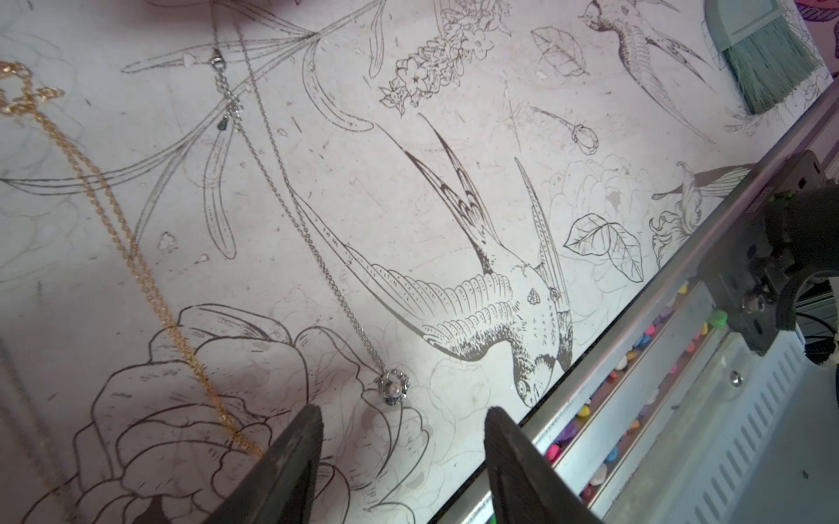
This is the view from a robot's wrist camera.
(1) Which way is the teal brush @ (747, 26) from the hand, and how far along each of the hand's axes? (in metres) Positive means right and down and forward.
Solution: (0.310, -0.142, 0.262)
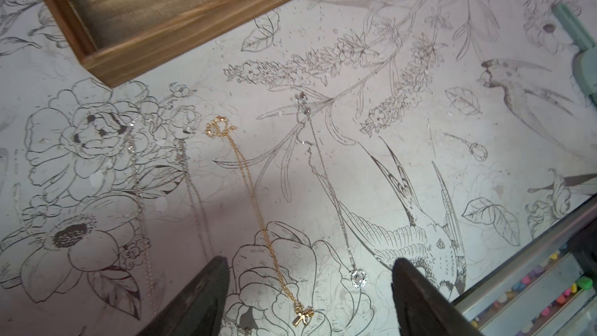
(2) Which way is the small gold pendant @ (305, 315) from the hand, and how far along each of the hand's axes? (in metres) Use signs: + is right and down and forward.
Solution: (-0.005, 0.116, 0.044)
